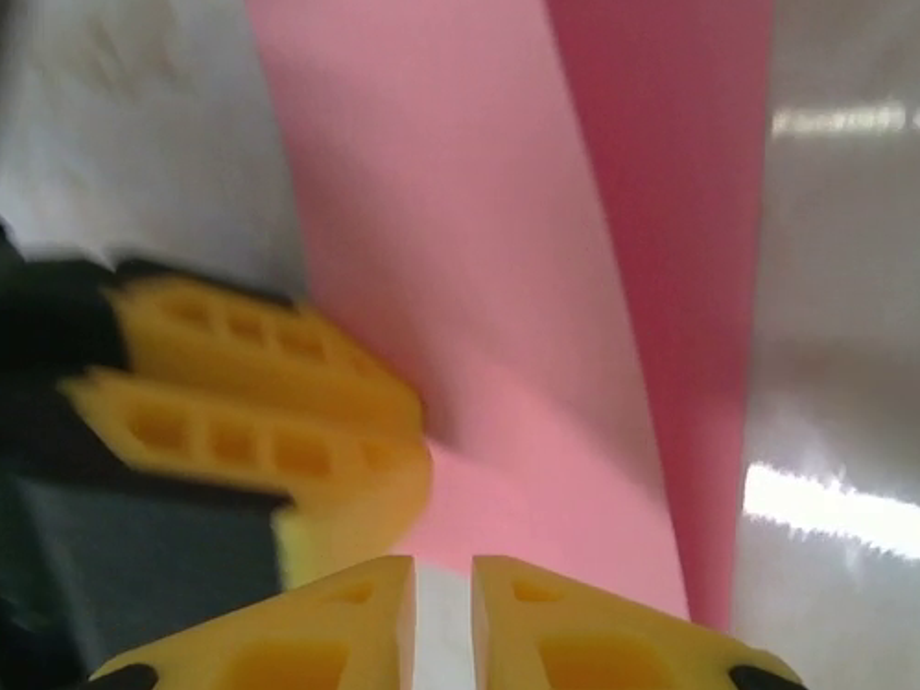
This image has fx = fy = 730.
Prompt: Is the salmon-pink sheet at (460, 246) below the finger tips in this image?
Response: no

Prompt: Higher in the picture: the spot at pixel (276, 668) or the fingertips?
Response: the fingertips

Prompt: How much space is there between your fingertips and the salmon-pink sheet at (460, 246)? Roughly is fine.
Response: 0.06 m

